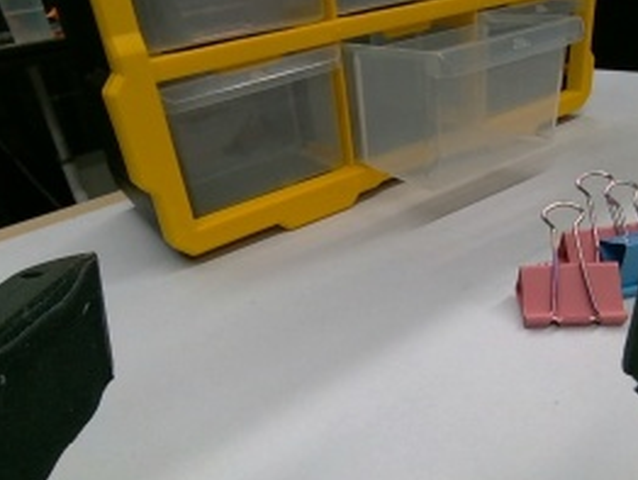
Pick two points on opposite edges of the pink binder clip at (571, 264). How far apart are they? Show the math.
Physical size ~ 3.9 cm
Opposite edges: (521, 266), (613, 263)
Apparent size = sqrt((613 - 521)**2 + (266 - 263)**2) = 92 px
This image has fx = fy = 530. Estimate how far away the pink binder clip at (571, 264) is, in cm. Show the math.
Depth = focal length * physical size / apparent size = 530 * 3.9 / 92 = 22.5 cm
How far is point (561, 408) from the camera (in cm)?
19.1
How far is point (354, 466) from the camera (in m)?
0.180
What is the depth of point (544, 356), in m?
0.215
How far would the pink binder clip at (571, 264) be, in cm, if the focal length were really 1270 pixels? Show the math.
Depth = focal length * physical size / apparent size = 1270 * 3.9 / 92 = 53.8 cm
